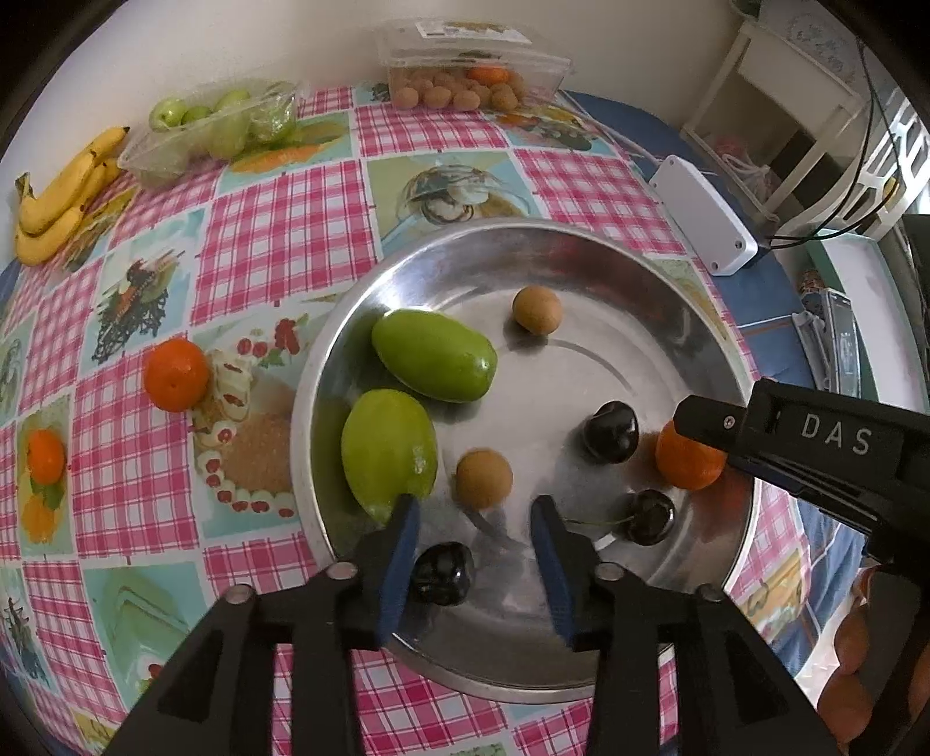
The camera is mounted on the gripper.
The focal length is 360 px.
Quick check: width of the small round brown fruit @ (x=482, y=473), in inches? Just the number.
0.9

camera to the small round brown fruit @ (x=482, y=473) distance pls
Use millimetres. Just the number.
143

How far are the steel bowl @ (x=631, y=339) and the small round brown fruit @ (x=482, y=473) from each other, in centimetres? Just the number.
12.2

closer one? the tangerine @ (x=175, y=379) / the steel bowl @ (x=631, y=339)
tangerine

